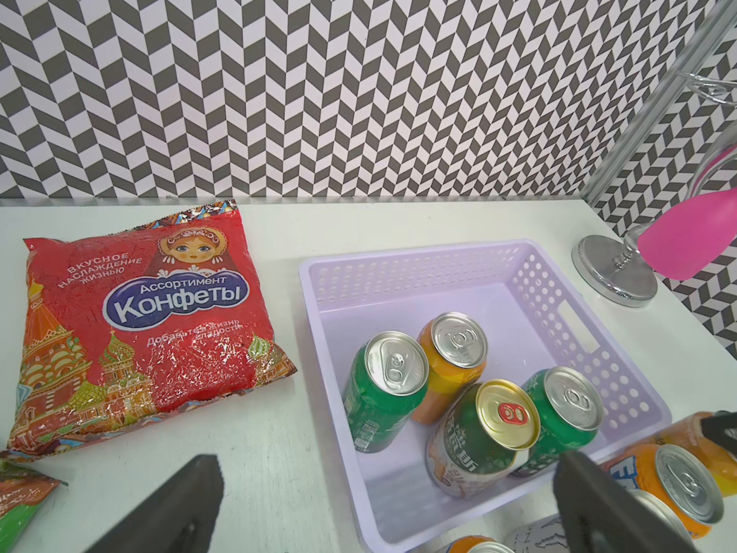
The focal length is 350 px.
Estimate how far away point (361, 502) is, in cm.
25.4
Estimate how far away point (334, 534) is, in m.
0.297
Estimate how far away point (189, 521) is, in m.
0.078
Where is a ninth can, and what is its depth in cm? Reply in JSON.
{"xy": [485, 434], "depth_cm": 27.6}
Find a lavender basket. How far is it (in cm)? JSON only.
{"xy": [366, 294], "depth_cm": 45.5}
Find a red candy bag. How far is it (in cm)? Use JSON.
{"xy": [149, 328], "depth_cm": 31.9}
